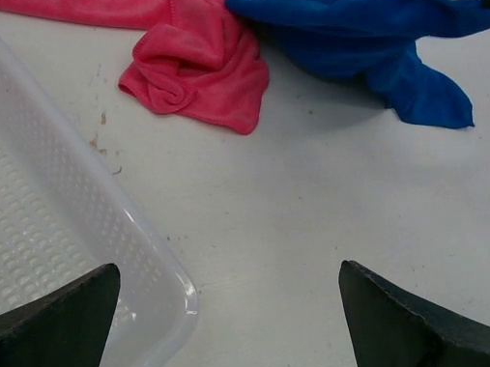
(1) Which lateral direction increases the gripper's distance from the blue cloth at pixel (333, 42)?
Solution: Left.
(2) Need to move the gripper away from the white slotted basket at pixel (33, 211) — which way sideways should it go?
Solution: Right.
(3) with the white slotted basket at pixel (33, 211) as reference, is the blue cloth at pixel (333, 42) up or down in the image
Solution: Up.
